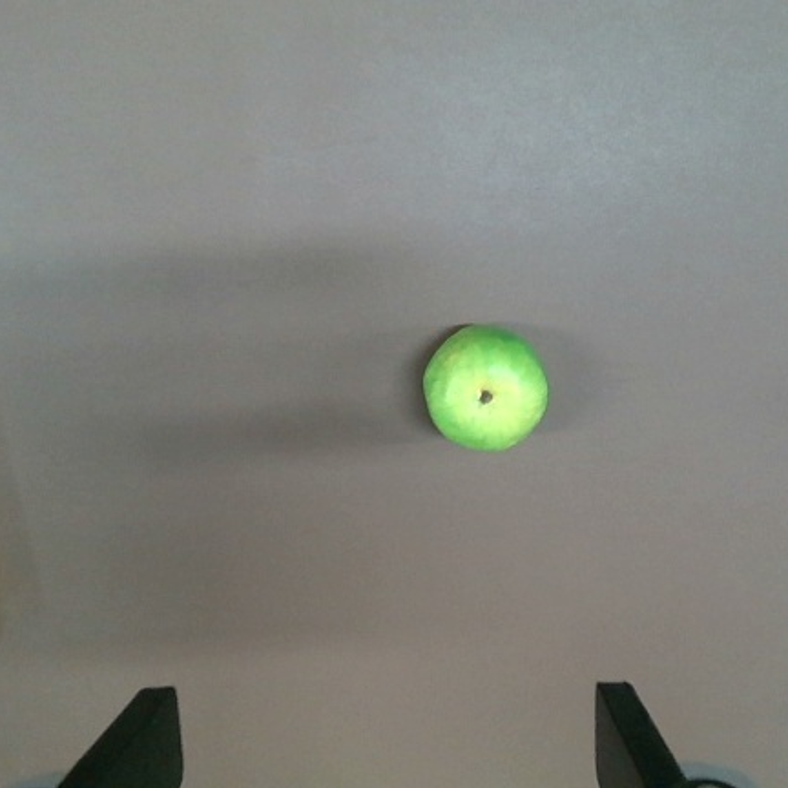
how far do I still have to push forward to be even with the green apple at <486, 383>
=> 26.8 centimetres
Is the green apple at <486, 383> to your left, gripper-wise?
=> nope
